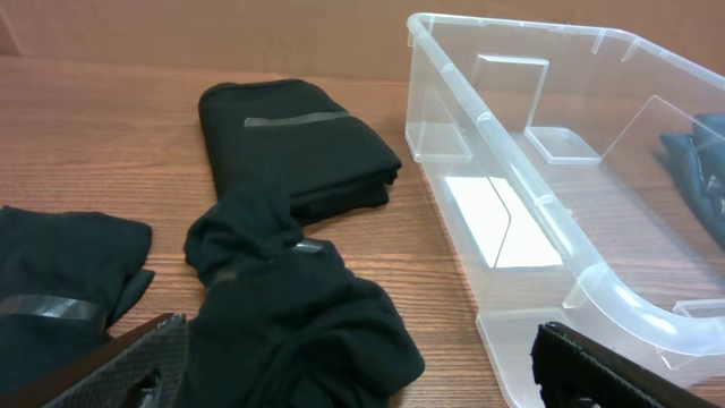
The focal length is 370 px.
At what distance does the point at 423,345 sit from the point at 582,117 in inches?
15.70

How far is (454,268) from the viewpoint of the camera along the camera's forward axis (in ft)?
1.02

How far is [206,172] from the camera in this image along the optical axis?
1.222 feet

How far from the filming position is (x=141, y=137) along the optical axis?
0.41m

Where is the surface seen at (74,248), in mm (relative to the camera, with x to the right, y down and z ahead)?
(-201, 30, 252)

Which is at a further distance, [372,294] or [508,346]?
[508,346]

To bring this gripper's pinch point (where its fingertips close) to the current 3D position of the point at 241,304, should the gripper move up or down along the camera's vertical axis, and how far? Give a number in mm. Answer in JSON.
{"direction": "down", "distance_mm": 21}

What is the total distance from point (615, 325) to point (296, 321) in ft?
0.47

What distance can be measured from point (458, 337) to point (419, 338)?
0.093 feet

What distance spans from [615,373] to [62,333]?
0.843 ft

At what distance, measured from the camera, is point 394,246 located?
0.32 m

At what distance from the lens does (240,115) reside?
382 millimetres

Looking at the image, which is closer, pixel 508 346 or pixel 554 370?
pixel 554 370

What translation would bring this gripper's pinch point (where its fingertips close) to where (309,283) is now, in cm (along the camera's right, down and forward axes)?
(-3.1, 1.2, 12.2)

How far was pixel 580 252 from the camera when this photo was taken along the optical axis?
0.459ft

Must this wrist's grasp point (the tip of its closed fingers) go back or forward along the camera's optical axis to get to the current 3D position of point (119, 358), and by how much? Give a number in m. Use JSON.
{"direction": "back", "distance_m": 0.027}

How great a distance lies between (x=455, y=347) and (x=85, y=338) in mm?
229

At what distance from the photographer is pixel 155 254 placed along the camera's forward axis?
0.950ft

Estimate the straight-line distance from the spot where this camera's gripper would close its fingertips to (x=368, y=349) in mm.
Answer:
108

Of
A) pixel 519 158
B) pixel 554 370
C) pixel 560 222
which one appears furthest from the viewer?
pixel 519 158

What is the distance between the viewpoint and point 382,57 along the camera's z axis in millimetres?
572

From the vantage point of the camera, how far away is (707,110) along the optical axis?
341 mm

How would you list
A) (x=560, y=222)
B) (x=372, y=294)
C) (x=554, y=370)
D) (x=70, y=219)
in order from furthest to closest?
(x=70, y=219) → (x=372, y=294) → (x=560, y=222) → (x=554, y=370)

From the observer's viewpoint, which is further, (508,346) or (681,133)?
(681,133)

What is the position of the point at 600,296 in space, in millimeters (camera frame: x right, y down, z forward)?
(82, 31, 126)

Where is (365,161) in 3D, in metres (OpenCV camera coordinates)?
(0.001, -0.039, 0.328)

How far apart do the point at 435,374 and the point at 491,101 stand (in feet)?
1.14
